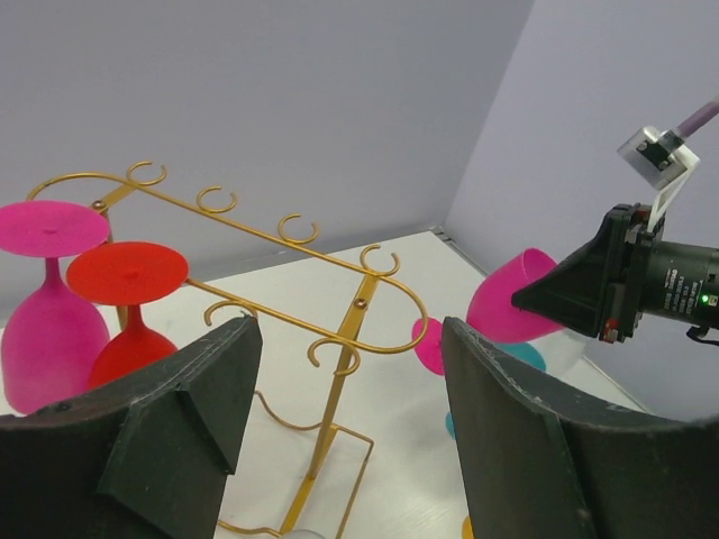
Q: Which is more close to camera, the spot at [221, 370] or the spot at [510, 153]?
A: the spot at [221, 370]
Q: At what distance from the camera does the spot at [348, 160] appear?
A: 84.5 centimetres
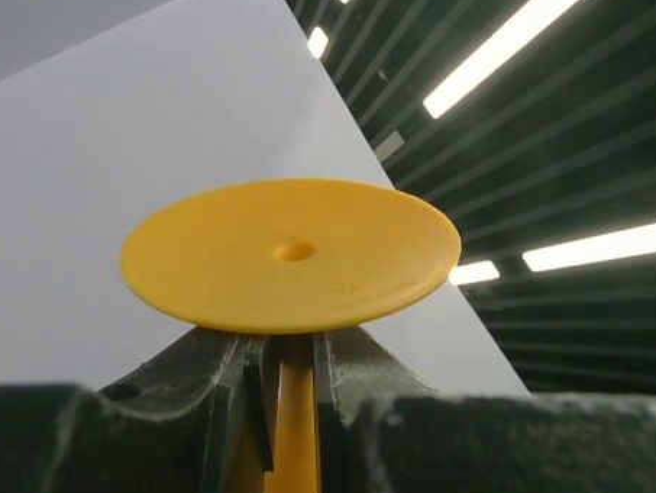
Q: Which is more close to camera, the spot at [439, 319] or the spot at [429, 273]?
A: the spot at [429, 273]
Q: At what distance from the camera does the spot at [593, 36] appear?
A: 195.5 centimetres
